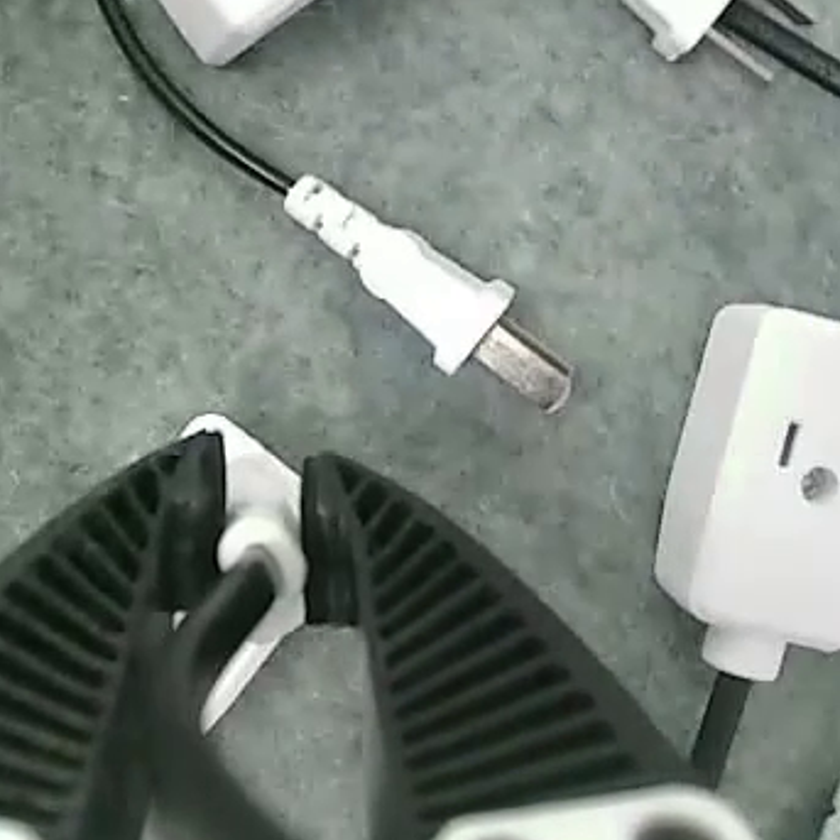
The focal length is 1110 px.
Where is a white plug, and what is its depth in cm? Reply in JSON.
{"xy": [238, 549], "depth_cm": 12.3}
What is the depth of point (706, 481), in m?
0.17
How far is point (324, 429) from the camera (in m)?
0.18
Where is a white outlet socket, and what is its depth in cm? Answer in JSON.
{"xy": [794, 478], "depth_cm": 16.7}
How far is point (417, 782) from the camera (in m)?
0.08
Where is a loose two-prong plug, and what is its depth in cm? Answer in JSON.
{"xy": [439, 302], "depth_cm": 17.0}
